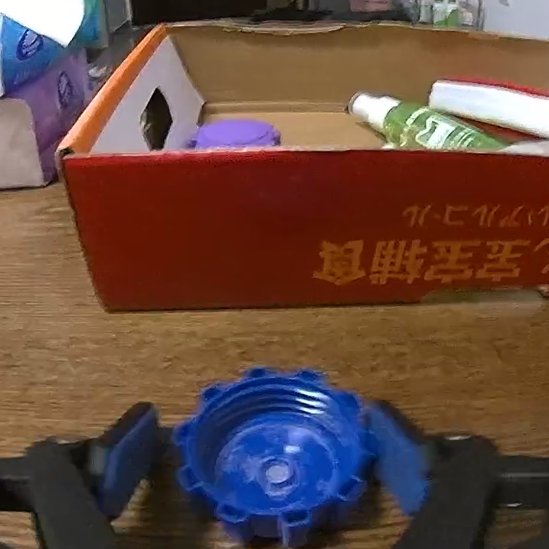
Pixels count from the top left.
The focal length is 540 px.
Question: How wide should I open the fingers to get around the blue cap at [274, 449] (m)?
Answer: 0.049 m

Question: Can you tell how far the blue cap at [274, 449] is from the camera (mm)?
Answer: 147 mm

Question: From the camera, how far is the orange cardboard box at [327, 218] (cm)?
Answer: 18.6 cm

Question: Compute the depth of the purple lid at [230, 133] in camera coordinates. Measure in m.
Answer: 0.311 m

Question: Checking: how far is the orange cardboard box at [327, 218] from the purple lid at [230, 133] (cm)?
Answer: 14.6 cm

